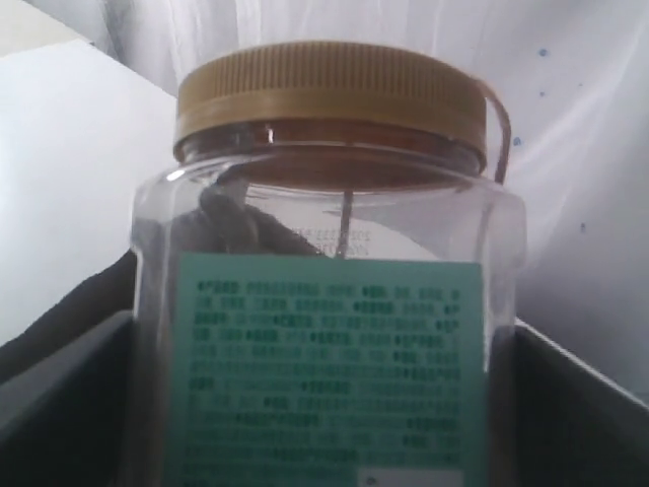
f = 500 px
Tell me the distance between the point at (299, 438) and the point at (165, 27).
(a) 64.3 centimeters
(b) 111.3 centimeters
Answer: (b)
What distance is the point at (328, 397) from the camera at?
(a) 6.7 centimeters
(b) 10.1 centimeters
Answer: (a)
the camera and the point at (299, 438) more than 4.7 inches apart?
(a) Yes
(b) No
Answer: (b)
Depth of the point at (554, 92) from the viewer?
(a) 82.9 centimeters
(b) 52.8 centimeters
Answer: (b)
